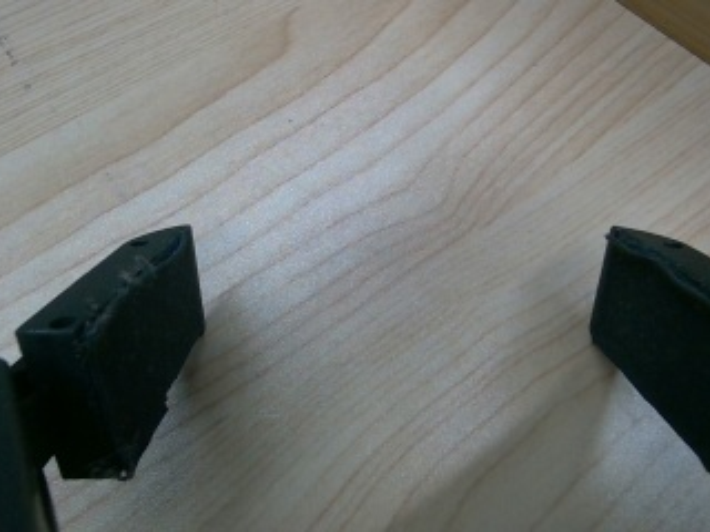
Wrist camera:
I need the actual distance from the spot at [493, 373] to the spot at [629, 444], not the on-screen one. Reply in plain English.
The Euclidean distance from the spot at [493, 373] to the spot at [629, 444] measures 0.028 m.

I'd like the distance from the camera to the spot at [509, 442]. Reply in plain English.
The scene depth at the spot at [509, 442] is 0.091 m.

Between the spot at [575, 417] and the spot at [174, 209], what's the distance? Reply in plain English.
A straight line from the spot at [575, 417] to the spot at [174, 209] would be 0.096 m long.

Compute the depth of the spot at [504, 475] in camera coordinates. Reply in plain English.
Relative to the camera, the spot at [504, 475] sits at a depth of 0.088 m.

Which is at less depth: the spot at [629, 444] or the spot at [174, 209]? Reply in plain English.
Of the spot at [629, 444] and the spot at [174, 209], the shallower in depth is the spot at [629, 444].

